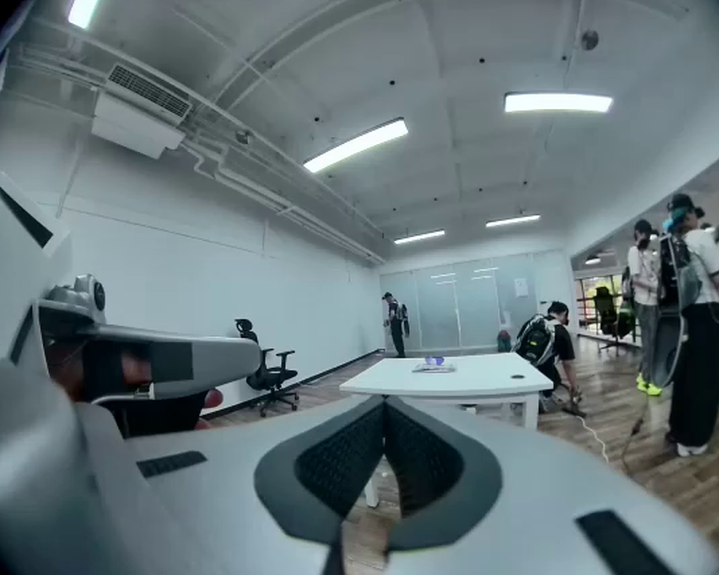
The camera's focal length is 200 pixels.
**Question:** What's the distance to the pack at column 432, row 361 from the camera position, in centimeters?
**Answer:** around 99.1 cm

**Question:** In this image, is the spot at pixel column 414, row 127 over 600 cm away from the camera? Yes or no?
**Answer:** no

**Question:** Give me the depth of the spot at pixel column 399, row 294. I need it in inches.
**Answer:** around 225.2 in

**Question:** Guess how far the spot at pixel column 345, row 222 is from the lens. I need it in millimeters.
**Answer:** around 4765 mm

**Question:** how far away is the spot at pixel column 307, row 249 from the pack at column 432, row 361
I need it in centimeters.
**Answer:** around 340.4 cm

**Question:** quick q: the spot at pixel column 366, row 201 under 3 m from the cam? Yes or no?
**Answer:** no

